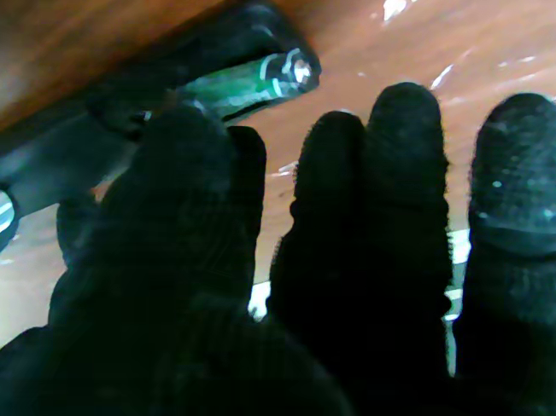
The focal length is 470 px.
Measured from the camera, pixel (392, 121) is 10 centimetres away.
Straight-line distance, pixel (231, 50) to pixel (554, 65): 13 centimetres.
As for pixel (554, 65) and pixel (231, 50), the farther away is pixel (554, 65).
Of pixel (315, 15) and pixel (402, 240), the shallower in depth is pixel (402, 240).
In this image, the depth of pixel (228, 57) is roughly 12 centimetres.
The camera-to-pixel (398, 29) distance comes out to 14 centimetres.
